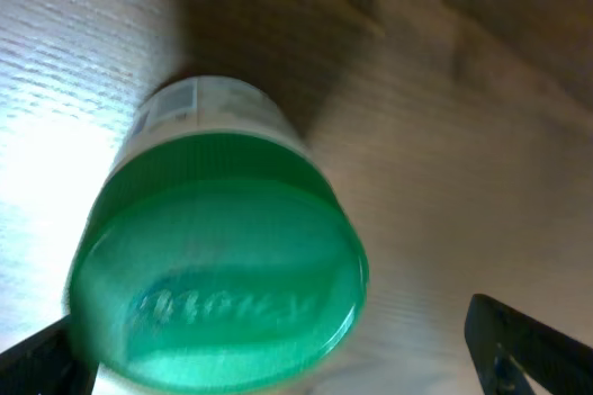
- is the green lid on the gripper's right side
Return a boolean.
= False
